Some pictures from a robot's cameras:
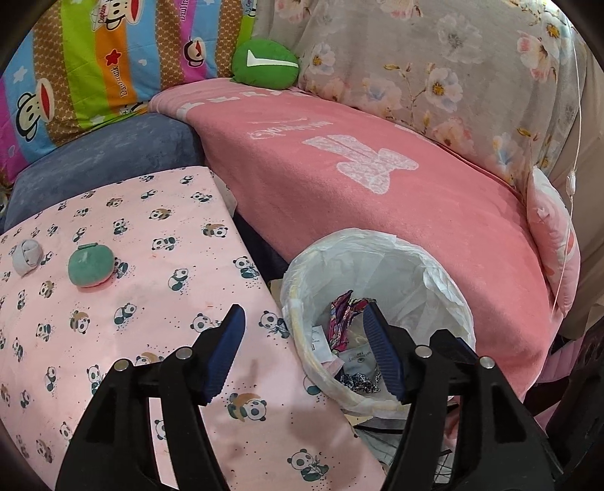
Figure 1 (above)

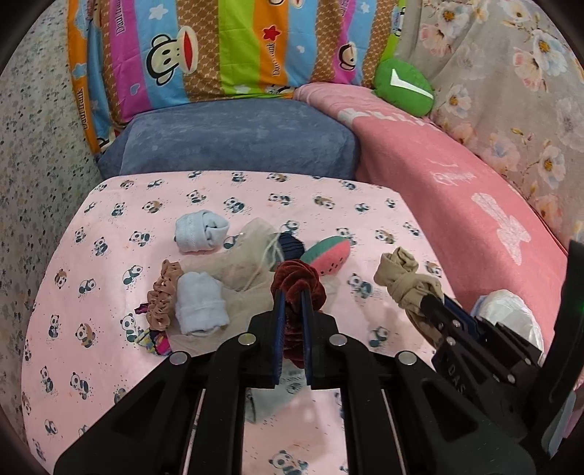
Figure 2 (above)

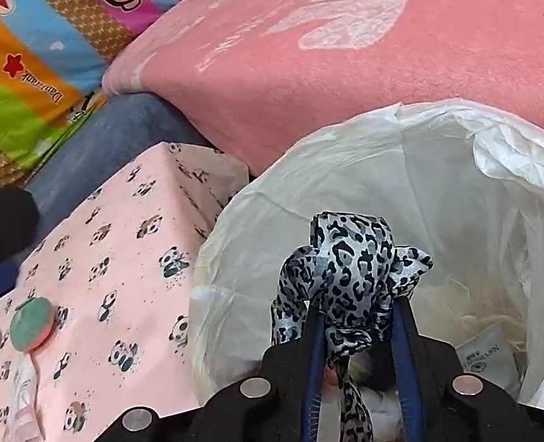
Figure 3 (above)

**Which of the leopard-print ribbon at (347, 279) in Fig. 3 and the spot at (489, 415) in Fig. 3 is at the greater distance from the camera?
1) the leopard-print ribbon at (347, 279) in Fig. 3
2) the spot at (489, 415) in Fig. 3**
1)

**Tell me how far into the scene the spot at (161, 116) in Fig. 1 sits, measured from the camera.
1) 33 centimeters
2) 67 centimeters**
2)

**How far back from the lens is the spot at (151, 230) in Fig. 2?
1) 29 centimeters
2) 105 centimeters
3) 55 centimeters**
1)

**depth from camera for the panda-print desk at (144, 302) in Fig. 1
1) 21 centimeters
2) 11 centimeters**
1)

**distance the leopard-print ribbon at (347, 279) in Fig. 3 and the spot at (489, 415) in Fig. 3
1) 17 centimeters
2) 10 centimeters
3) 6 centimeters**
3)

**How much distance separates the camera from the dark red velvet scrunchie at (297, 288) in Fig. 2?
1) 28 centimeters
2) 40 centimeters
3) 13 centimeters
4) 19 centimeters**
3)

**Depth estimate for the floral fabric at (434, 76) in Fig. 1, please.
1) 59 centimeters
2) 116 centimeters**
1)

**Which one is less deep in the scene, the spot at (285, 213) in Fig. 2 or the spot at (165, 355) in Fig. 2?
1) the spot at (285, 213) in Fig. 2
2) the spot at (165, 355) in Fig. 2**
2)

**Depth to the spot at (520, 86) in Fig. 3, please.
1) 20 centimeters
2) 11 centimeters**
1)

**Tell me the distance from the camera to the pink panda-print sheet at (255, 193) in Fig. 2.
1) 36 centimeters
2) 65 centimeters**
1)

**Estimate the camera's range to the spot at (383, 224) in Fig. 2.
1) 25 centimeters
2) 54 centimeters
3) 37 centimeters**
3)

